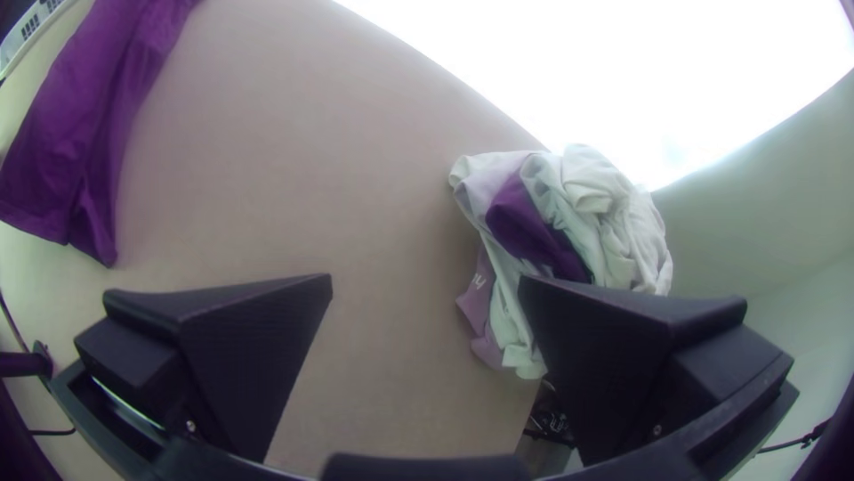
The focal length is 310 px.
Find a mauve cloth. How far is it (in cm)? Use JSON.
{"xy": [526, 236], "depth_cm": 30.3}
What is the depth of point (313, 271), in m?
0.298
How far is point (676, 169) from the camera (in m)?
0.620
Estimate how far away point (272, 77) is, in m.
0.351
